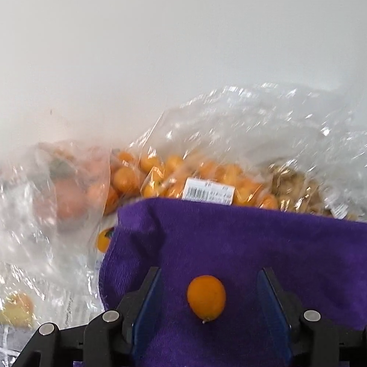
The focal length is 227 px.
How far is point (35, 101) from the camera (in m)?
0.23
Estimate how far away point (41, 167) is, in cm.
18.4
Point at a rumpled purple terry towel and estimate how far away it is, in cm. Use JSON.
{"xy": [252, 246], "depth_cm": 23.7}
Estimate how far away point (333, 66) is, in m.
0.25
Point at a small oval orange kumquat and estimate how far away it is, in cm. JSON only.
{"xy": [207, 297], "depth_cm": 16.6}
